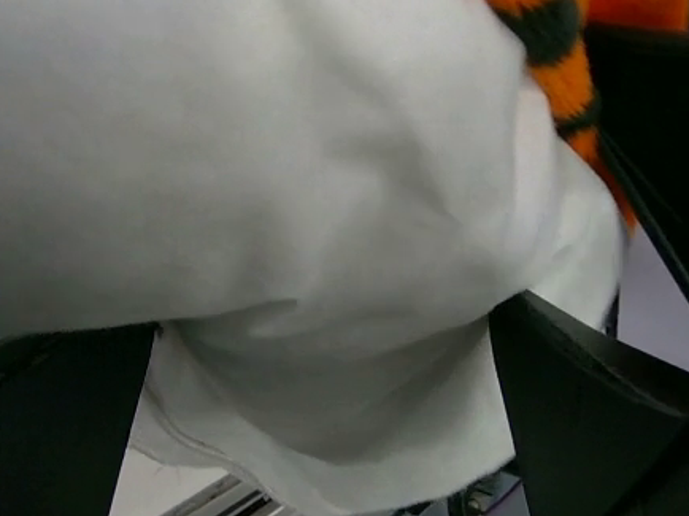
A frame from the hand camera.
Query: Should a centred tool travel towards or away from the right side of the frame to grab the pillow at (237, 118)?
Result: away from
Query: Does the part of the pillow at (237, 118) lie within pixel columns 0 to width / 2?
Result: yes
